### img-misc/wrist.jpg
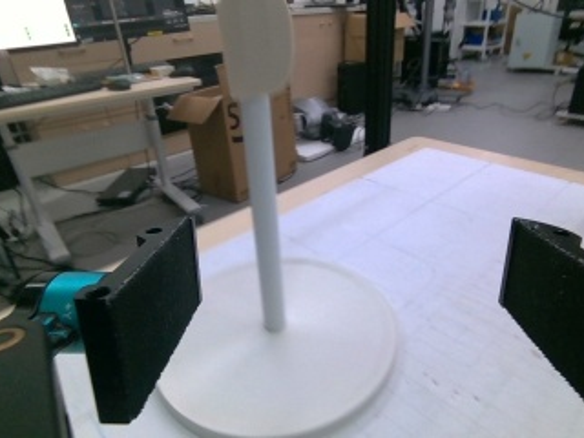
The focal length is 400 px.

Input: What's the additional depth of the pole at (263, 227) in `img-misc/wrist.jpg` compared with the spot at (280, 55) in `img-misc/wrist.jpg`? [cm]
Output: 4.7 cm.
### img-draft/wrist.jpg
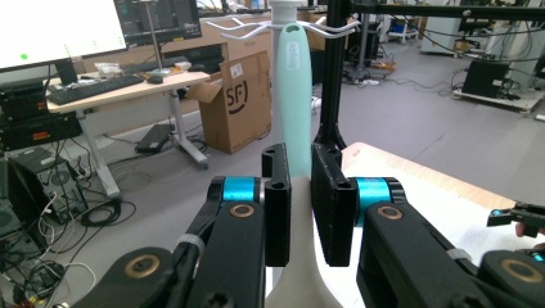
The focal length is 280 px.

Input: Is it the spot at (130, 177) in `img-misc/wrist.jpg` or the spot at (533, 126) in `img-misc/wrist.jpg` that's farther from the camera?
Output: The spot at (533, 126) in `img-misc/wrist.jpg`.
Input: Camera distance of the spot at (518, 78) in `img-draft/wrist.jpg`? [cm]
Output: 275.8 cm.
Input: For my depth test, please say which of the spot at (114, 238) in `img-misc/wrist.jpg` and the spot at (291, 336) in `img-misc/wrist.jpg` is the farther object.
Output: The spot at (114, 238) in `img-misc/wrist.jpg`.
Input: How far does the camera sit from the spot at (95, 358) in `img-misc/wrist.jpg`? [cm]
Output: 6.8 cm.
